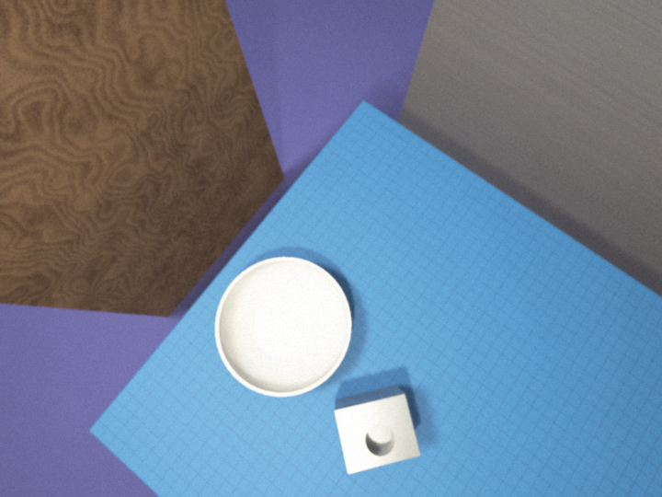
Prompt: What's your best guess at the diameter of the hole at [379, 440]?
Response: 29 millimetres

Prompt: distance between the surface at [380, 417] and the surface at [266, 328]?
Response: 163 millimetres

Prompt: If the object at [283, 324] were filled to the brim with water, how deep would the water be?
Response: 37 millimetres

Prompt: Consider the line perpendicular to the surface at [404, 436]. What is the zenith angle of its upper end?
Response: 0°

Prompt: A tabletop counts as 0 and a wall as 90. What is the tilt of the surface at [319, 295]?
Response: 35°

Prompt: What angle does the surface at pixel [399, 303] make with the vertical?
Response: 90°

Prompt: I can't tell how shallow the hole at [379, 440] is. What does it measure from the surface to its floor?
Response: 22 millimetres

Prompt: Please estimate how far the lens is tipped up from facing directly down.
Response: 13°

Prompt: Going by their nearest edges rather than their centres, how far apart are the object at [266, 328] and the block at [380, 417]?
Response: 27 millimetres

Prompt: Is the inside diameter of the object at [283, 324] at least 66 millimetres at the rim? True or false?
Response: true

